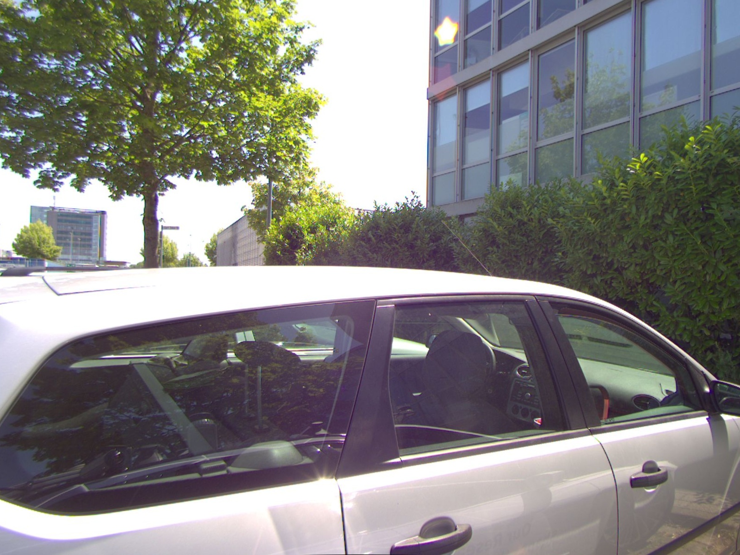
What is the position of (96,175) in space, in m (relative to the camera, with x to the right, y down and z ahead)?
(-5.98, -2.14, 9.88)

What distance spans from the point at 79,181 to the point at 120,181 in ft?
6.81

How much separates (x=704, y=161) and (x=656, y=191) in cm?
48

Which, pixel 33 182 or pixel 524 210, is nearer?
pixel 524 210

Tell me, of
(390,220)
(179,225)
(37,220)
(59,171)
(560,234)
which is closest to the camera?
(560,234)

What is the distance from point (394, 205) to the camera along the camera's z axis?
31.6 feet

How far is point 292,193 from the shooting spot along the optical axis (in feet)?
71.0

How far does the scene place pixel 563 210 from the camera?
615cm

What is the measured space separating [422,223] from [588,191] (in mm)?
3902

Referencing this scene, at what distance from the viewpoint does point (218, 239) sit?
70.2 m

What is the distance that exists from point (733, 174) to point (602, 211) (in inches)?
48.2

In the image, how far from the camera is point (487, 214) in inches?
307

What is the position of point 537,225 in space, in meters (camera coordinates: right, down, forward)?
(2.55, -0.76, 6.98)

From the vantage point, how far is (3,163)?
8674 millimetres

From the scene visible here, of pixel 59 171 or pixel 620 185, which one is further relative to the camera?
pixel 59 171

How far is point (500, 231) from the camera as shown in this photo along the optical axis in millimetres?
7233

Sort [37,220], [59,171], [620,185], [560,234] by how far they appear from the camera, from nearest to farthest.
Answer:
[620,185]
[560,234]
[59,171]
[37,220]

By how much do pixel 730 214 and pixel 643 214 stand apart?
88cm

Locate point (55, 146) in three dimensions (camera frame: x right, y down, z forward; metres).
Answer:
(-5.69, -2.28, 8.17)

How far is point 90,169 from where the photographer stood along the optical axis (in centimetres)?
1078

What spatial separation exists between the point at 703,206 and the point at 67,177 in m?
11.5

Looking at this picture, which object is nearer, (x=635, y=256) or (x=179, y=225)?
(x=635, y=256)

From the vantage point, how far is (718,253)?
447 centimetres
